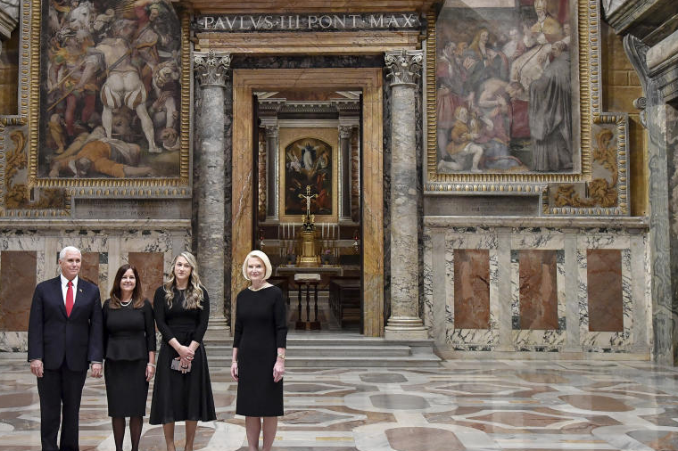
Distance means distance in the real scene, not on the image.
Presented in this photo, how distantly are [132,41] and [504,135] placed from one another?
20.1 feet

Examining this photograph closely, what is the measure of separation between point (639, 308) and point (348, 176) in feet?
34.7

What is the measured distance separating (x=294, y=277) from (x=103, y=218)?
12.4 feet

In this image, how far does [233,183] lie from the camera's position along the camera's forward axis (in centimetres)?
1146

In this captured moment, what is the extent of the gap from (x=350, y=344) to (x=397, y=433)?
4.53m

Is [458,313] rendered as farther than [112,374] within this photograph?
Yes

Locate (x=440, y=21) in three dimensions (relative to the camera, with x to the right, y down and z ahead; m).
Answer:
(1.62, -3.27, 12.23)

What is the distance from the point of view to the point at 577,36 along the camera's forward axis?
40.0ft

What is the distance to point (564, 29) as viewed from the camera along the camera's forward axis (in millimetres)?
12253

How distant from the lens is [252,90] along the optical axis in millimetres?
11732

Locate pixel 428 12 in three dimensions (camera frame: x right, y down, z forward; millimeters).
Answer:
(1389, -3314, 11824)

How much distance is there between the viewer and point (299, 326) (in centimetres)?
1303

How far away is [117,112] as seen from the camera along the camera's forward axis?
12012mm

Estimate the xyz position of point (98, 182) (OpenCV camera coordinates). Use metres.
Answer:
(-3.81, -0.68, 11.94)

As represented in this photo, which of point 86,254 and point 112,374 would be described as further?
point 86,254

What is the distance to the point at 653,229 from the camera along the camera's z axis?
11.5 metres

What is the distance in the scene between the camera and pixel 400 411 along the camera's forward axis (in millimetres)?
7534

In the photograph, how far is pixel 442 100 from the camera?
40.0 ft

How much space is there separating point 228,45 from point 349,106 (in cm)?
924

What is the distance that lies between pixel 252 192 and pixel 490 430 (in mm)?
5970
